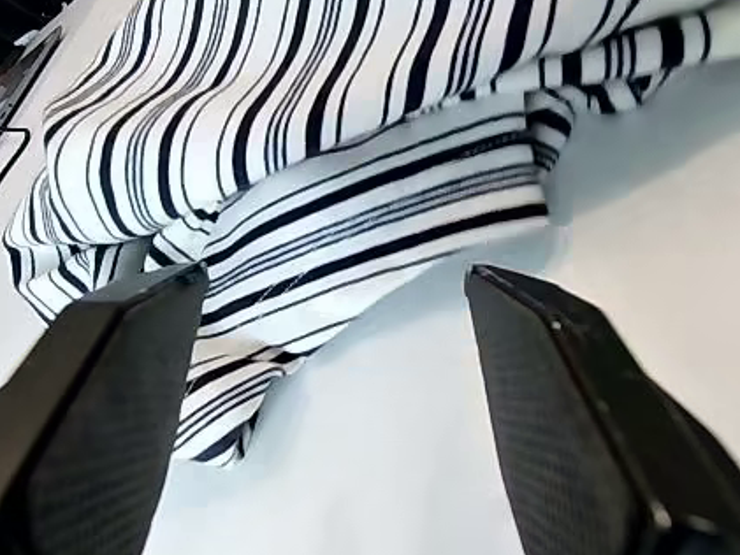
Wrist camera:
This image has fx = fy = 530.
- Tell me the distance between point (157, 397) and point (357, 201). Report lengths in mm. A rough figure will do. Leave out the unit.
= 90
- Could you check which is nearer to the camera, point (496, 148) or point (491, 278)?
= point (491, 278)
- Distance between point (496, 148) and point (266, 102) please
Report lengths in mm. A rough figure will do. Leave out the unit.
= 69
